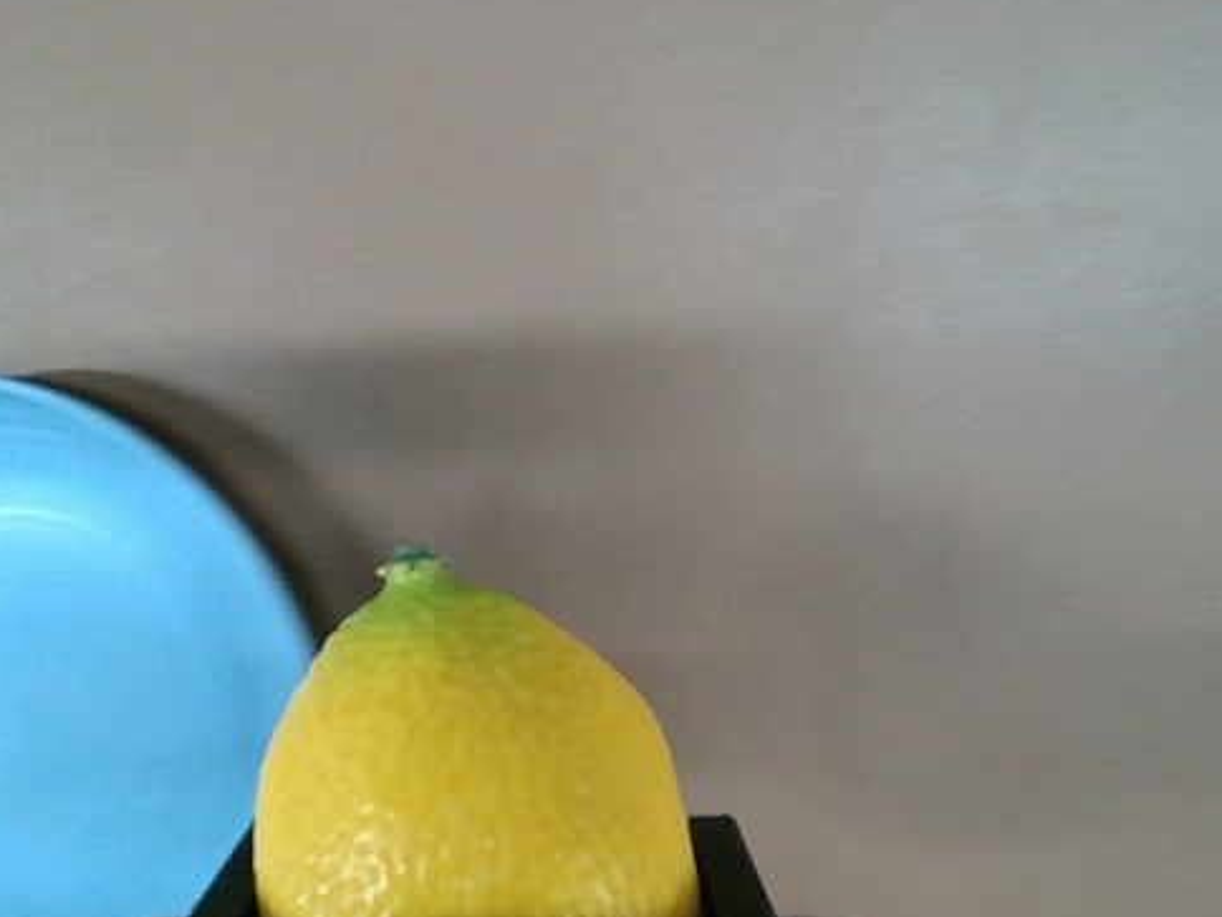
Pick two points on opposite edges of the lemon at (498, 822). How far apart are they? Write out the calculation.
Real size ≈ 5.6 cm
Endpoints: (256, 822), (685, 822)
Apparent size = 685 - 256 = 429 px
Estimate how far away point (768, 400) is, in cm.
23.5
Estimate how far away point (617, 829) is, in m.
0.12
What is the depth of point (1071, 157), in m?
0.21
